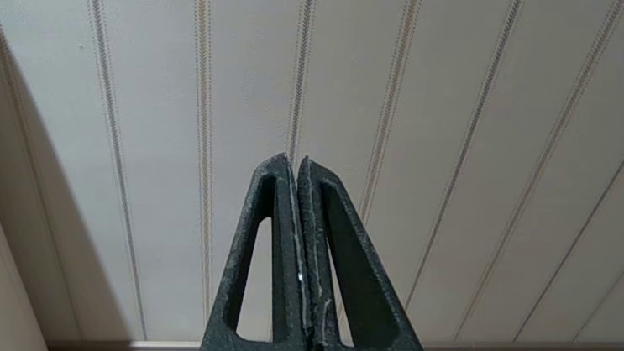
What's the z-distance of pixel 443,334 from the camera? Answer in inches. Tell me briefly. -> About 40.4 inches.
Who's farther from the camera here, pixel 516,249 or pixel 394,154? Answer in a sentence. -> Pixel 516,249 is more distant.
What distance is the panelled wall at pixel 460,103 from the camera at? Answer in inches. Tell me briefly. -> 28.0 inches, roughly.
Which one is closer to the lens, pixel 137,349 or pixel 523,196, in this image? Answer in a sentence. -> Pixel 523,196 sits closer.
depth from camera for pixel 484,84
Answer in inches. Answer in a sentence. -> It's 27.4 inches away.
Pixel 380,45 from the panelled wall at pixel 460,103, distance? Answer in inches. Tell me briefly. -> Just about 5.3 inches.
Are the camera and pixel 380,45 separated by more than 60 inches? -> No
